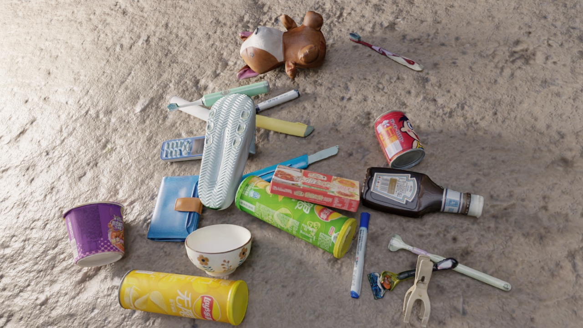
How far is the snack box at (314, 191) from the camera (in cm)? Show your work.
Edge pixels: (271, 178), (359, 198)
True span across the line of sight: about 15.8 cm
Apparent span = sqrt((359 - 271)^2 + (198 - 178)^2) = 90 px
Focal length: about 420 px
Distance = focal length * true span / apparent span = 420 * 15.8 / 90 = 73.7 cm
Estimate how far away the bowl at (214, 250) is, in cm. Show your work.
Edge pixels: (185, 247), (251, 247)
True span across the line of sight: about 11.5 cm
Apparent span = 251 - 185 = 66 px
Distance = focal length * true span / apparent span = 420 * 11.5 / 66 = 73.2 cm
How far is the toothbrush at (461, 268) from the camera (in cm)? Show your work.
Edge pixels: (389, 242), (510, 284)
True span across the line of sight: about 20.4 cm
Apparent span = sqrt((510 - 389)^2 + (284 - 242)^2) = 128 px
Distance = focal length * true span / apparent span = 420 * 20.4 / 128 = 66.9 cm
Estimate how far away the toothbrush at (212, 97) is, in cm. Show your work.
Edge pixels: (168, 110), (269, 86)
True span across the line of sight: about 22.4 cm
Apparent span = sqrt((269 - 168)^2 + (110 - 86)^2) = 104 px
Distance = focal length * true span / apparent span = 420 * 22.4 / 104 = 90.5 cm
